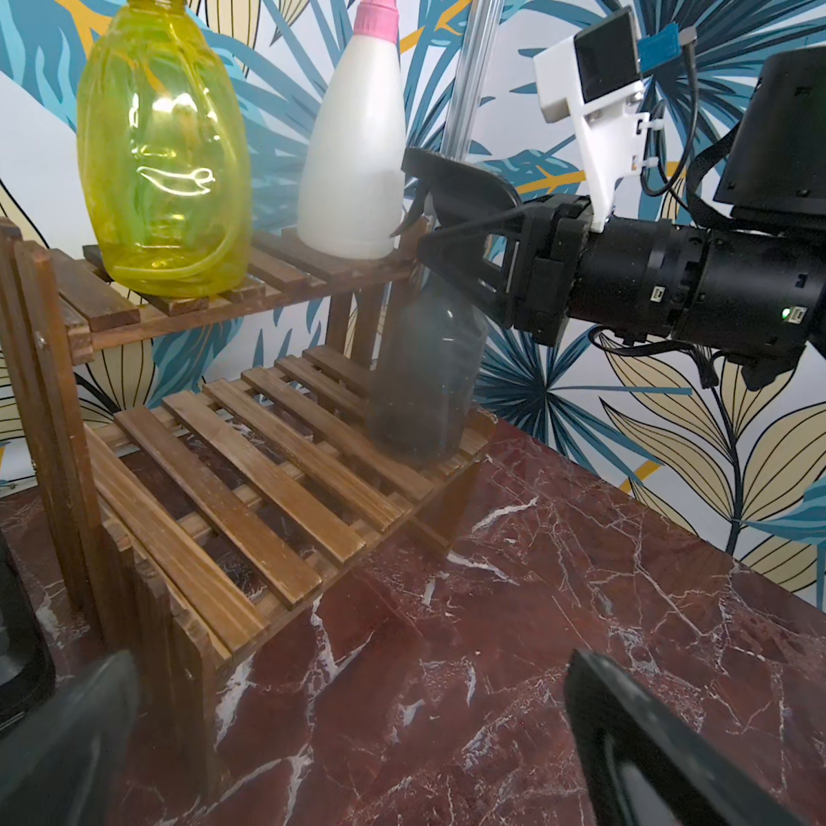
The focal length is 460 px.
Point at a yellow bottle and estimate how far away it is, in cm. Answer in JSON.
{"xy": [160, 133], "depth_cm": 20.7}
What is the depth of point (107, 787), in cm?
8.9
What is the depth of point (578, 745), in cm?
9.5
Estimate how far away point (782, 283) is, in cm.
22.1
